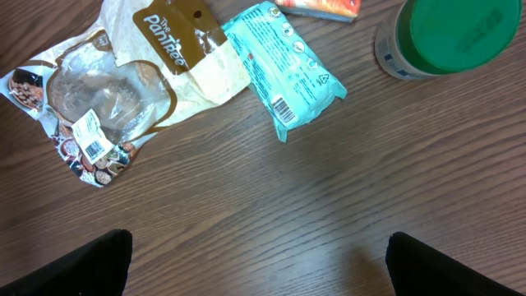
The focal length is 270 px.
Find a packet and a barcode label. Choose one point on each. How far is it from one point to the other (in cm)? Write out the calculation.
Packet: at (297, 87), depth ≈ 24.9 cm
Barcode label: at (282, 109), depth ≈ 25.7 cm
Gap in the image plane ≈ 2.4 cm
Depth gap = 25.7 − 24.9 = 0.8 cm
Straight-line distance = √(gap in the image plane² + depth gap²) = √(2.4² + 0.8²) = 2.5 cm
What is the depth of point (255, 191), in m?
0.30
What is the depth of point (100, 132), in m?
0.28
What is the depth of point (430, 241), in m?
0.28
